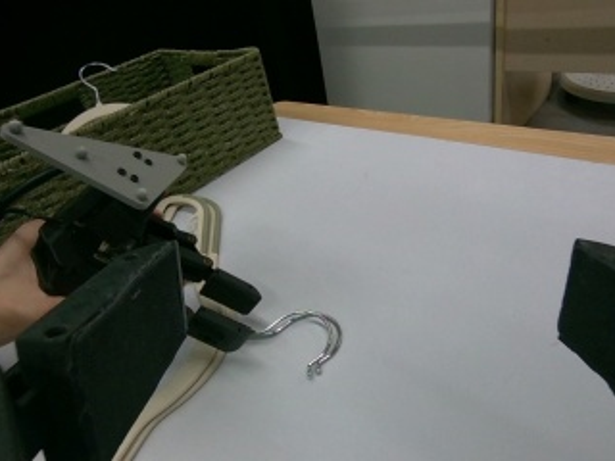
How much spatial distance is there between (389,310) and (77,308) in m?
0.25

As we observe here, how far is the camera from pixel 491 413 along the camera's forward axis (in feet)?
0.72

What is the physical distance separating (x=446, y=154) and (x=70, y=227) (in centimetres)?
36.0

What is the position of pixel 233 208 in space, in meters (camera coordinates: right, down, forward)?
(-0.080, -0.024, 0.463)

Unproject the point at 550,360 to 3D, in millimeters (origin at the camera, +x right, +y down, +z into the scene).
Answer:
(142, 76, 233)

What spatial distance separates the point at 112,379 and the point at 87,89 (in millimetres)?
673

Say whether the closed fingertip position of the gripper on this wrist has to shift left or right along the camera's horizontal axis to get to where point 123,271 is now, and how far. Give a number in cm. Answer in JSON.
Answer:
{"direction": "left", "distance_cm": 4.9}

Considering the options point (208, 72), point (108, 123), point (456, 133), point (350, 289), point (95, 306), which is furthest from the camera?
point (456, 133)

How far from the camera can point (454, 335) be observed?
26.4 centimetres

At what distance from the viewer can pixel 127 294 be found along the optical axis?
7.3 cm

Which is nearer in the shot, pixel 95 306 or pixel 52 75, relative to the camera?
pixel 95 306

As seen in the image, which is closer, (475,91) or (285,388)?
(285,388)

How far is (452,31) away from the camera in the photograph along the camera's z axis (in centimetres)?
138.2

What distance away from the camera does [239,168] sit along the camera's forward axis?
543 mm

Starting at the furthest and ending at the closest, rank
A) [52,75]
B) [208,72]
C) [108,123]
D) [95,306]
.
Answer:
[52,75] > [208,72] > [108,123] > [95,306]

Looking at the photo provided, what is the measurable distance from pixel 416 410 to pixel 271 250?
19.8 centimetres

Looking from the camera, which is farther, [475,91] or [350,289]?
[475,91]

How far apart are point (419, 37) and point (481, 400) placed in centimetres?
149.0

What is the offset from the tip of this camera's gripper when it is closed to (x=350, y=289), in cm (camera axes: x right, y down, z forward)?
(1.8, 3.9, 20.9)

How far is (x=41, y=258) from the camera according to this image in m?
0.24

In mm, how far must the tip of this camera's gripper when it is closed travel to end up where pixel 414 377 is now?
166

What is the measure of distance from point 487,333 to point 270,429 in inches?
5.75

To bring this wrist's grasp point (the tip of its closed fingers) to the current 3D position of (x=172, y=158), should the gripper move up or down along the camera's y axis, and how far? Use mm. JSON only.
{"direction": "up", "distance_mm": 54}

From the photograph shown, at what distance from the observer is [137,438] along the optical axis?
0.851 feet

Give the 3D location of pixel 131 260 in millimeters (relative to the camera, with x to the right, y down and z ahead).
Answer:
(-34, 6, 84)

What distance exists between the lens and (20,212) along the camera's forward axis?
37.8 cm

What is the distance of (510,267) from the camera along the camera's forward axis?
0.30 m
